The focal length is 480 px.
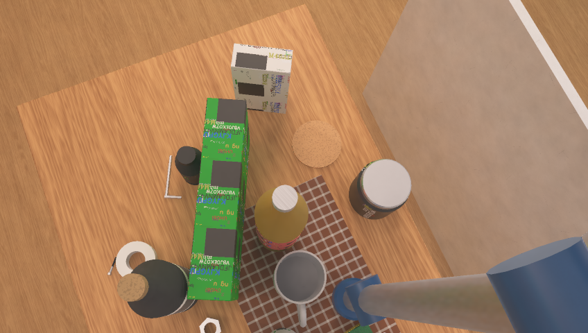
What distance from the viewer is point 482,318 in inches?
11.96

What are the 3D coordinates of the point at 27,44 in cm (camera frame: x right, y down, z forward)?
(-95.1, -43.7, 170.3)

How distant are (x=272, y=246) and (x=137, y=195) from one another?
0.271 meters

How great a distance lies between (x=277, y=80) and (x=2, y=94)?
4.342 feet

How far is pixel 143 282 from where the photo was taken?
525mm

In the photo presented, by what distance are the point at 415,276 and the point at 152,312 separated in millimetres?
460

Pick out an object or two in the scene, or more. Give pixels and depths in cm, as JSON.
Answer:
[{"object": "box", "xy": [261, 76], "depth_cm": 76.1}, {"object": "nut", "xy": [211, 320], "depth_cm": 78.7}]

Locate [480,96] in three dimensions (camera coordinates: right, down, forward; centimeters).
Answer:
(41.1, -15.5, 105.0)

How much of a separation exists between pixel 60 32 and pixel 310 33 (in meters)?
1.184

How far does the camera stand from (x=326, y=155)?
88.7 centimetres

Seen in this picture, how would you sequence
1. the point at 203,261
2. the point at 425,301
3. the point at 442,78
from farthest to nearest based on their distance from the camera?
1. the point at 442,78
2. the point at 203,261
3. the point at 425,301

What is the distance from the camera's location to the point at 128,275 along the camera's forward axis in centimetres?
52.6

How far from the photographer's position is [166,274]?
0.614 meters

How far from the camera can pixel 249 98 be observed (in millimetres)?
850

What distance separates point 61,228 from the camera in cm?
82.7

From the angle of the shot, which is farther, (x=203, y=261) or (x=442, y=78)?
(x=442, y=78)

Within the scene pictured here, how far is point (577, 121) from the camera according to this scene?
0.815 metres

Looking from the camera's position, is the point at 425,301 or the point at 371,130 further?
the point at 371,130
